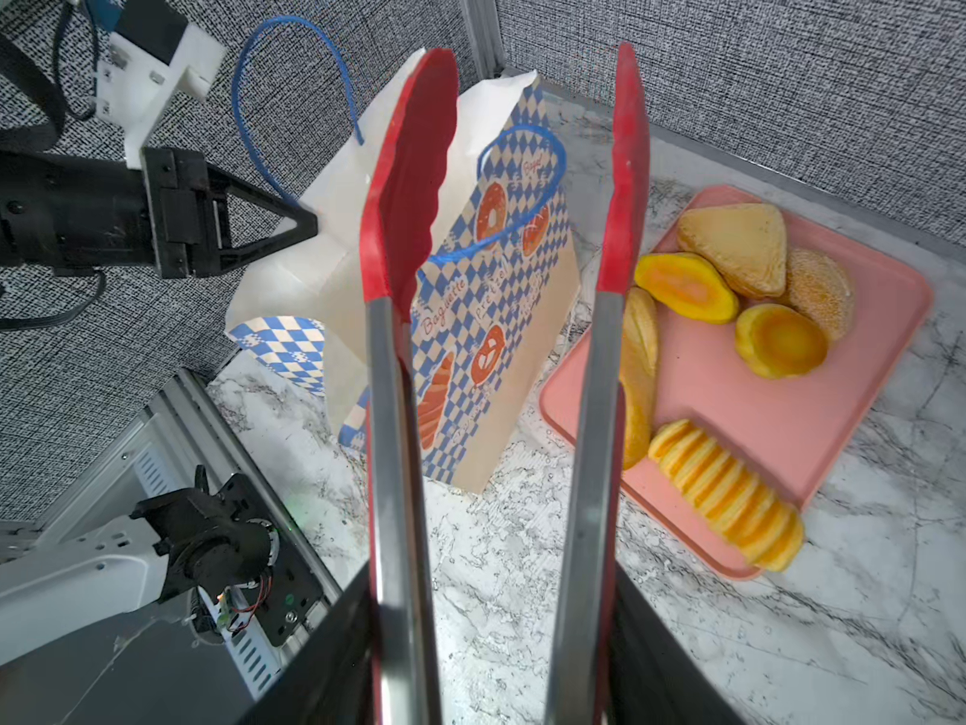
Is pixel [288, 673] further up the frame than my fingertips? No.
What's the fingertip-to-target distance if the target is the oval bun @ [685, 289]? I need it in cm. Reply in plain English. Distance from the fingertips to the oval bun @ [685, 289]: 44.3 cm.
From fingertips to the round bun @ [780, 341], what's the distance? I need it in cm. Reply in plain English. Measured from the fingertips, the round bun @ [780, 341] is 42.9 cm away.
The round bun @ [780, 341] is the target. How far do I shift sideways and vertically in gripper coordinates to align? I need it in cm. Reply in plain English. The sideways and vertical offset from the gripper's axis to the round bun @ [780, 341] is 29.3 cm right and 8.9 cm down.
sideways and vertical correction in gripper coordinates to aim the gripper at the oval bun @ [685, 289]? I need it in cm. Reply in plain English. Aligning the claw with the oval bun @ [685, 289] in the gripper's frame takes 22.5 cm right and 6.3 cm down.
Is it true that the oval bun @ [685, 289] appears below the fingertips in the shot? No.
